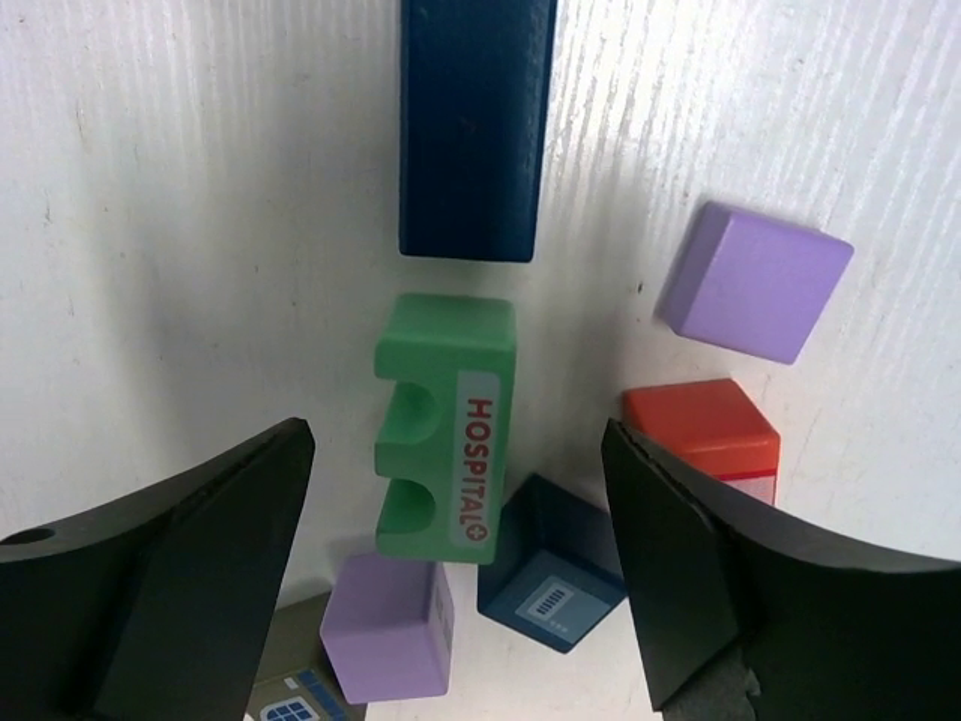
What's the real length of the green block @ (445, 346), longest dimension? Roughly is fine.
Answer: I'd put the green block @ (445, 346) at 64 millimeters.
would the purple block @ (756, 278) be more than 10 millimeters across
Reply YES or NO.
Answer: YES
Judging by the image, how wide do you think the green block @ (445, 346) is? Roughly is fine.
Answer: Probably around 29 millimeters.
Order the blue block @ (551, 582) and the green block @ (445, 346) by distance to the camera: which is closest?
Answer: The green block, by the look of it.
